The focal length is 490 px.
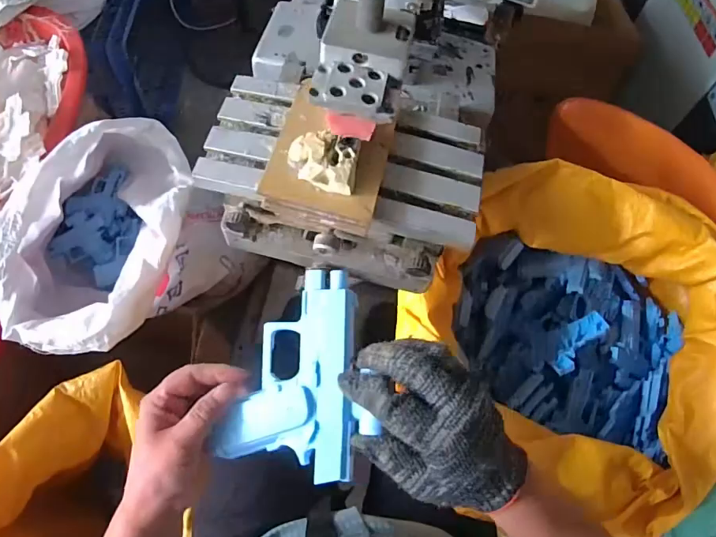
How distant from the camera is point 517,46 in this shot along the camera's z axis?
117.1 cm

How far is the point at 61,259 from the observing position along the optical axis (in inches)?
34.45

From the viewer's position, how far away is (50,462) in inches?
22.39

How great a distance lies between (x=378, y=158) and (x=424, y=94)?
0.628 feet

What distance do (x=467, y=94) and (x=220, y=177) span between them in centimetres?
31.6

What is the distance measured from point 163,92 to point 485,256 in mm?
1193

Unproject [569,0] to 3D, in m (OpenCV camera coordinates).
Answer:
(0.561, -0.666, 1.015)

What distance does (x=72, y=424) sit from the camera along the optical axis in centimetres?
59.8

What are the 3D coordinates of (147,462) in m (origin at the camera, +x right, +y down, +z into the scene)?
(-0.141, 0.134, 0.292)

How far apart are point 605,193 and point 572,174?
46mm

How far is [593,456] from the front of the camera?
49.0 cm

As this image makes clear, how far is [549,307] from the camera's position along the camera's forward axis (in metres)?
0.680

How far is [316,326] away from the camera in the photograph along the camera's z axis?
32.6 cm

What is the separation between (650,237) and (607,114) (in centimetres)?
19.1

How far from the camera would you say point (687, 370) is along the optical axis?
510mm

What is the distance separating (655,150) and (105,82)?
1.162m

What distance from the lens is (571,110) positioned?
60.8 cm

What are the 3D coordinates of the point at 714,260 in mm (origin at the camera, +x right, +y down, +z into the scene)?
(428, -11, 463)
